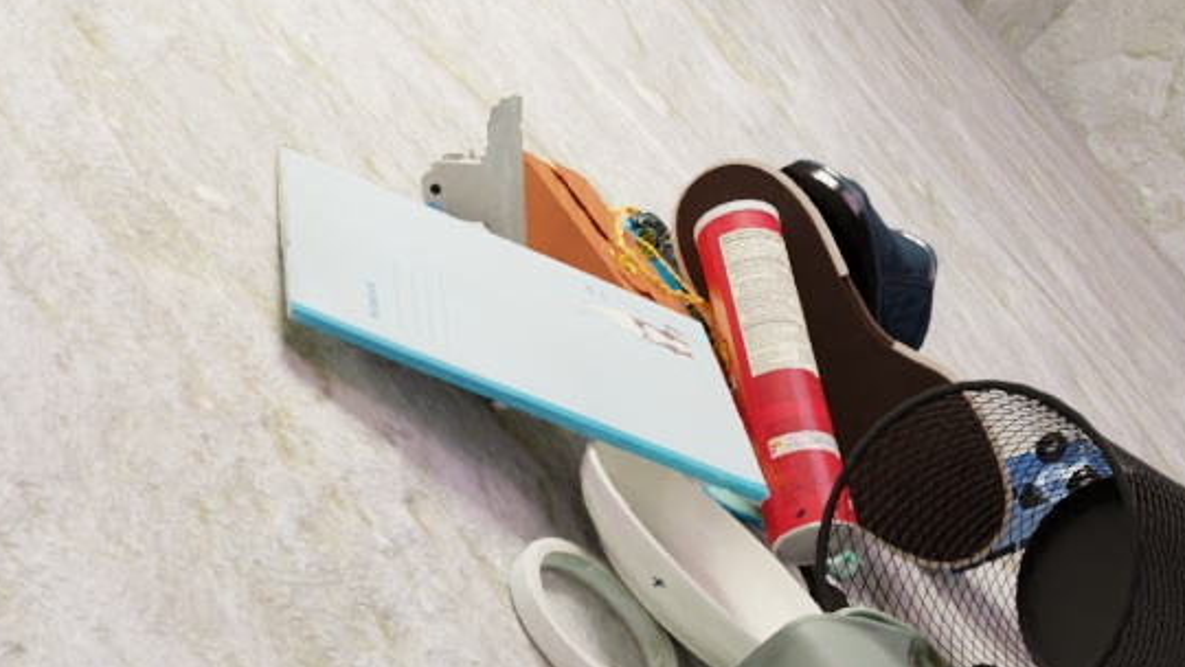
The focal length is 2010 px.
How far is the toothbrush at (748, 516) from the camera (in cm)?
117.1
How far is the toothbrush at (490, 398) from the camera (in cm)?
105.3
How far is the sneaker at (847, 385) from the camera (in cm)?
127.2
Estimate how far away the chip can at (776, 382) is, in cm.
115.5
